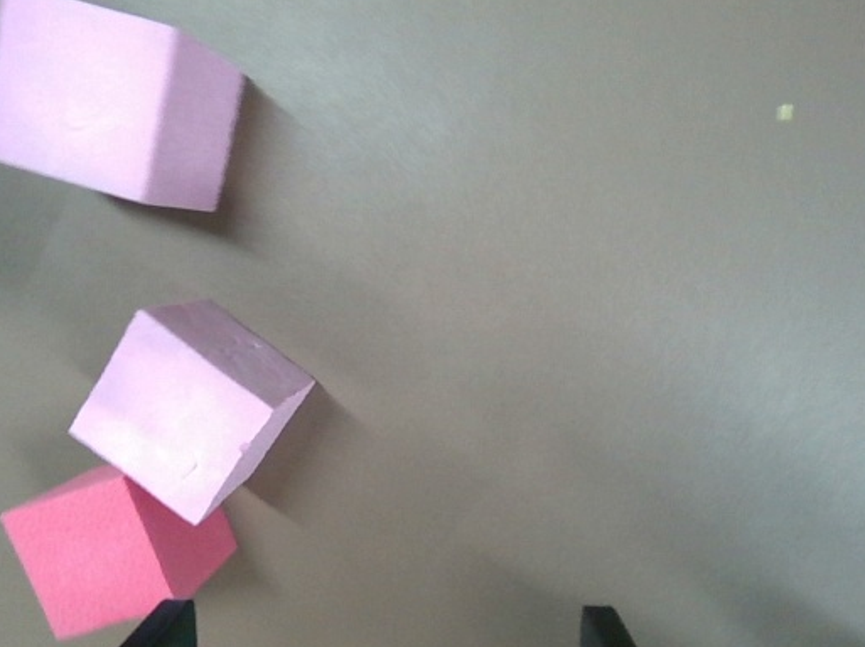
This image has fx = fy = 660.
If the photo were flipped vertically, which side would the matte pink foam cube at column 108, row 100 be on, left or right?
left
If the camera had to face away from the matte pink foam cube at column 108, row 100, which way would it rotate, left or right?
right
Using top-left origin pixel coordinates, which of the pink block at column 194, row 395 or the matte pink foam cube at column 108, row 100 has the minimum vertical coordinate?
the matte pink foam cube
